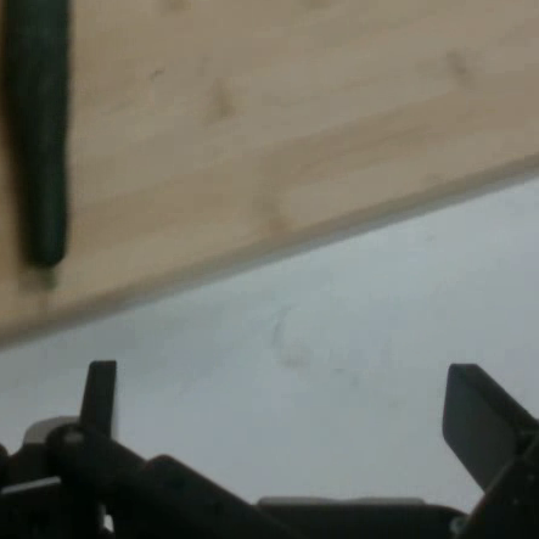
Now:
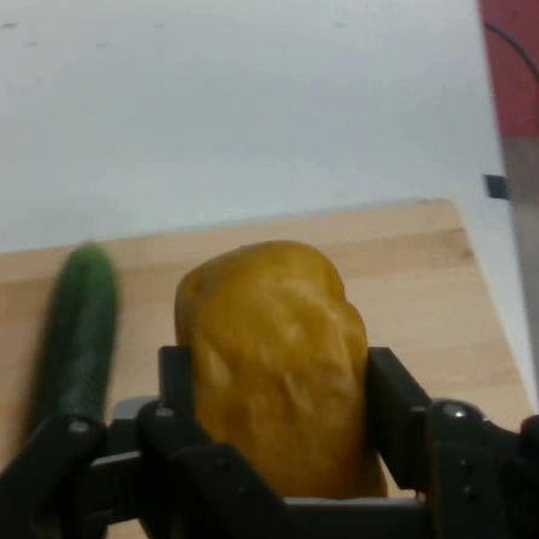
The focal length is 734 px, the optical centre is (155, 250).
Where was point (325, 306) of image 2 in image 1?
out of view
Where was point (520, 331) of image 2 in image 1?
out of view
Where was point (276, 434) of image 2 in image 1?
out of view
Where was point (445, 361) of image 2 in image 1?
out of view
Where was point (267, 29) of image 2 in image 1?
out of view
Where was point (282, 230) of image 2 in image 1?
out of view
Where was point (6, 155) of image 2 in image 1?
out of view
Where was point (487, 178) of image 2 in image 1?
out of view
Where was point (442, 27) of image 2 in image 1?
out of view
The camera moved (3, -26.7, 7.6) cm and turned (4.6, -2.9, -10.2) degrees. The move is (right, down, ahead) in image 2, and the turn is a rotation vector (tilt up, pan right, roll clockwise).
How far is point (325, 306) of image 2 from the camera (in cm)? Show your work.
Match in image 1: out of view, so can't triangulate
Estimated depth ≈ 17.1 cm
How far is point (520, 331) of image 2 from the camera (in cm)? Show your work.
Match in image 1: out of view, so can't triangulate
Estimated depth ≈ 41.5 cm
